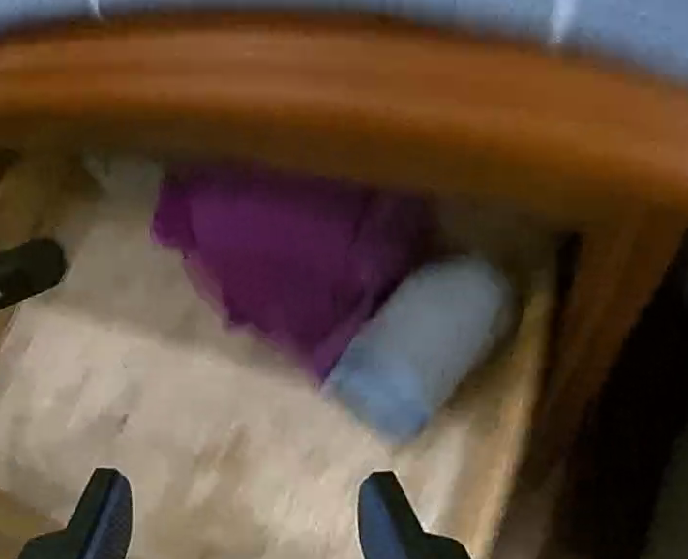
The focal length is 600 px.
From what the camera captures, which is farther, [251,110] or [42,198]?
[42,198]

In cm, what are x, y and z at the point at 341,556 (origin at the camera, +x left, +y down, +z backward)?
(-0.2, 13.6, -27.3)

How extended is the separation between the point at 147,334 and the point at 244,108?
0.778 ft

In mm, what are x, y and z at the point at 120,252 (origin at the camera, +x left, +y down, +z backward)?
(154, -20, -393)

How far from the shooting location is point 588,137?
0.416 feet

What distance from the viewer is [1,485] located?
315 millimetres

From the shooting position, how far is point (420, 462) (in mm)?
292

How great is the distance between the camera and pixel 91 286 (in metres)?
0.38

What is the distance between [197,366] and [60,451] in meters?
0.10

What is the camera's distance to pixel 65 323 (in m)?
0.37

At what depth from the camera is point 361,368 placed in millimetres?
278

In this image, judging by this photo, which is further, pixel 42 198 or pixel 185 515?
pixel 42 198

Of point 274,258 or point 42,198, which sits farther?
point 42,198

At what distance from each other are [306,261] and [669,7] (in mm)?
235

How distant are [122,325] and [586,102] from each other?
318 mm

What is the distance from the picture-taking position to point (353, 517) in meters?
0.28

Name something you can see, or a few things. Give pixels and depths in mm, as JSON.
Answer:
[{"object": "purple underwear", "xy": [291, 256], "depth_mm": 316}]

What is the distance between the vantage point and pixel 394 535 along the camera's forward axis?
0.10 metres
